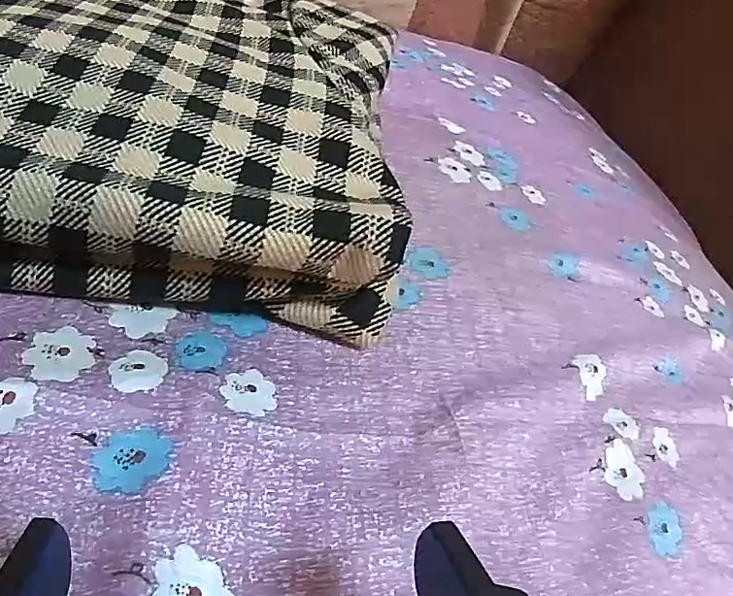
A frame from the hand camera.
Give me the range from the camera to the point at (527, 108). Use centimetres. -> The point at (527, 108) sits about 53.4 centimetres away.
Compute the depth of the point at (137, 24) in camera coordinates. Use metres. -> Somewhere near 0.236 metres.
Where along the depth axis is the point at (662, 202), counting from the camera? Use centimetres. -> Depth: 52.9 centimetres.
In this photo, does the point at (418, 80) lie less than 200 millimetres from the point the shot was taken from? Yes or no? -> no
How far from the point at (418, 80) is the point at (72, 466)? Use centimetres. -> Best guess: 40.8 centimetres.
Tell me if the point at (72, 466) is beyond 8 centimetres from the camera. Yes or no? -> yes
